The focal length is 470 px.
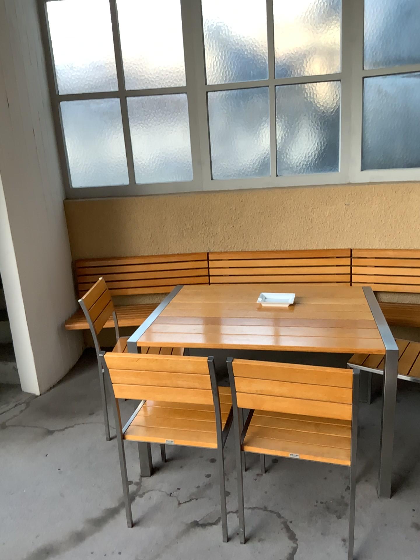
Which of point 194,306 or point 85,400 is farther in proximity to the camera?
point 85,400

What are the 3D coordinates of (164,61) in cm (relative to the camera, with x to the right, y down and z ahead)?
(-34, -160, 352)

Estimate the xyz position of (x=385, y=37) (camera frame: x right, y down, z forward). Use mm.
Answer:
(1219, -1640, 3238)

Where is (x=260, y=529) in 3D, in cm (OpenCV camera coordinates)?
(22, 109, 199)

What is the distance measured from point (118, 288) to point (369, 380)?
7.17 ft

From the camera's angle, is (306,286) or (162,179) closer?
(306,286)

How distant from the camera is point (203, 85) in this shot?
139 inches

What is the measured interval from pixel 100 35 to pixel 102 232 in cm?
147

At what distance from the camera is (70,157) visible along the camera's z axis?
372cm

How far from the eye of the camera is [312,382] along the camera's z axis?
1.61m

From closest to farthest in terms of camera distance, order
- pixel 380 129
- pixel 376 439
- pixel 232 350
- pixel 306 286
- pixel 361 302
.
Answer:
pixel 232 350 → pixel 376 439 → pixel 361 302 → pixel 306 286 → pixel 380 129

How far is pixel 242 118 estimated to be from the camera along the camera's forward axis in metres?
3.58

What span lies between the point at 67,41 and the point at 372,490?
3.55 m

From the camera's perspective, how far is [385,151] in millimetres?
3408

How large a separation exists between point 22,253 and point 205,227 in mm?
1372

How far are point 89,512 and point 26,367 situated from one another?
4.33 feet

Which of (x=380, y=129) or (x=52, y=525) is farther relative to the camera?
(x=380, y=129)

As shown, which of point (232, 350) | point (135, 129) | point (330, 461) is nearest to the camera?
point (330, 461)

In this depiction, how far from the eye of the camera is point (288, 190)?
11.6 feet

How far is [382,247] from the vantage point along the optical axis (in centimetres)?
340

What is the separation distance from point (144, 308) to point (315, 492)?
192cm

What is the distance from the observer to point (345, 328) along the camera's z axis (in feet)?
7.24

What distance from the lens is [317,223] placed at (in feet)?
11.5
